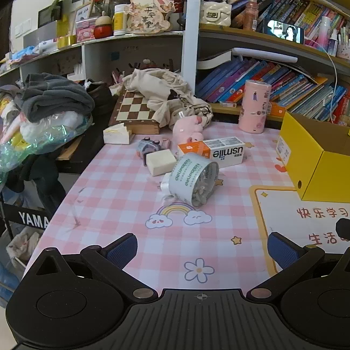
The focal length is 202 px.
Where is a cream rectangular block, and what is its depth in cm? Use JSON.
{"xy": [160, 162], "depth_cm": 39.1}
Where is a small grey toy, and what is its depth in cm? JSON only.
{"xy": [148, 147], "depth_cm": 42.6}
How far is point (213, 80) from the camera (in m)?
0.657
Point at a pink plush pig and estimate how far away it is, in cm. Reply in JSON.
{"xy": [189, 129], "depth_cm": 45.1}
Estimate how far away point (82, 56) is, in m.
0.540
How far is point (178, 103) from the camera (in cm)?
54.5
